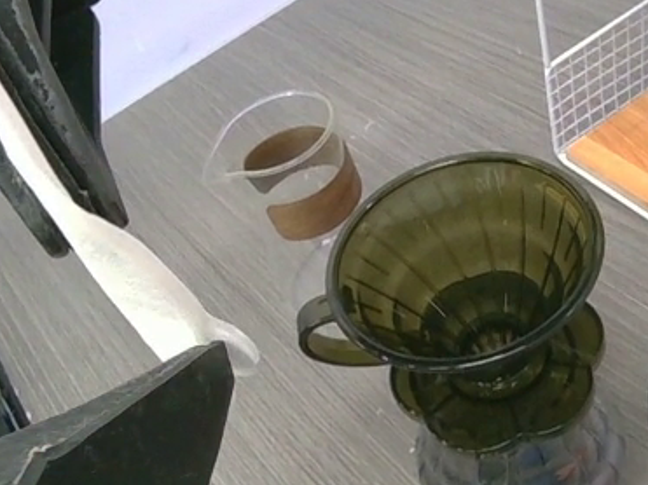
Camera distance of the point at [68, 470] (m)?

It's roughly 0.094 m from the lens.

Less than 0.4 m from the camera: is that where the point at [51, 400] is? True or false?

False.

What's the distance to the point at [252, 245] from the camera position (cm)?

58.7 cm.

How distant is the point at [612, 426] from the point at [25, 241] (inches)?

Roughly 20.7 in.

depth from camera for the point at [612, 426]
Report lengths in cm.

I'd say 35.4 cm.

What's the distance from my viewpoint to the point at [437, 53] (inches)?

About 26.6 in from the camera.

